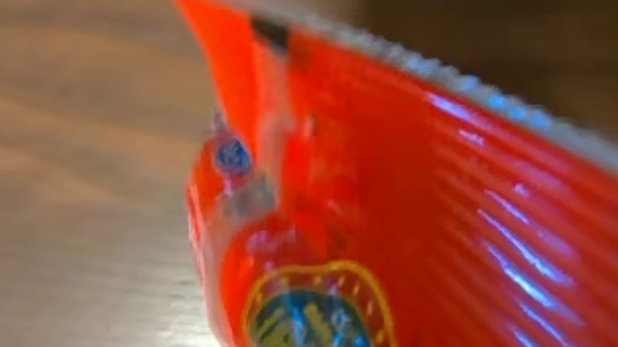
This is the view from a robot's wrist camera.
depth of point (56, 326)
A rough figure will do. Its depth is about 21 cm.
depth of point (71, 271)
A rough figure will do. Its depth is about 21 cm.
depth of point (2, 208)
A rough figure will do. Its depth is about 21 cm.
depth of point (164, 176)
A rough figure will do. Its depth is about 20 cm.
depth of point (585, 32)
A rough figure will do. Its depth is about 17 cm.
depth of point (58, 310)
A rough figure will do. Its depth is about 21 cm.
